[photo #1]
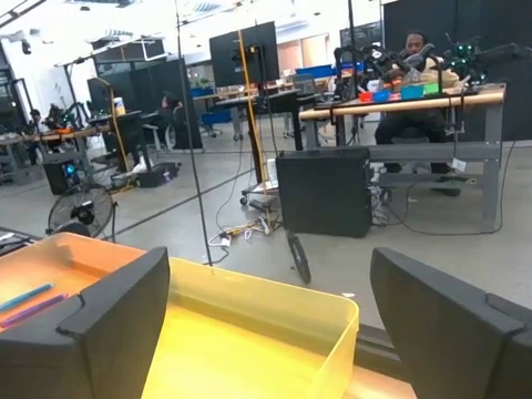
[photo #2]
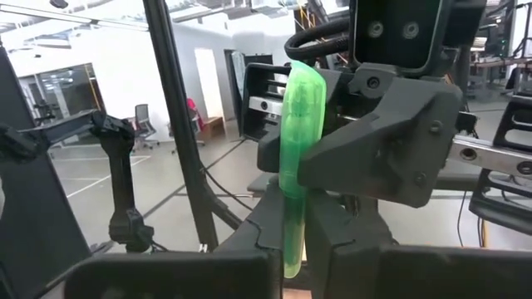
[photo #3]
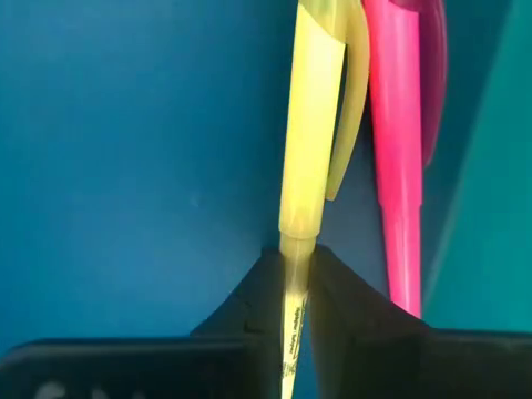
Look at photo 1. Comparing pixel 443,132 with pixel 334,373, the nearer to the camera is pixel 334,373.
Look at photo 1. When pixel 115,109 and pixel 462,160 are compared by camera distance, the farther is pixel 115,109.
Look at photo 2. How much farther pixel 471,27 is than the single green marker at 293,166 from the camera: 0.04 m.
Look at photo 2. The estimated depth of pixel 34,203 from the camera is 1.81 m.
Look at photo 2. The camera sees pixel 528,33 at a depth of 4.54 m.
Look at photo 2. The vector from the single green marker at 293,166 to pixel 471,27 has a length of 0.13 m.
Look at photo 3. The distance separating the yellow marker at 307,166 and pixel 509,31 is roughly 0.06 m.
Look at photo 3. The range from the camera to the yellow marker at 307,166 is 0.08 m.
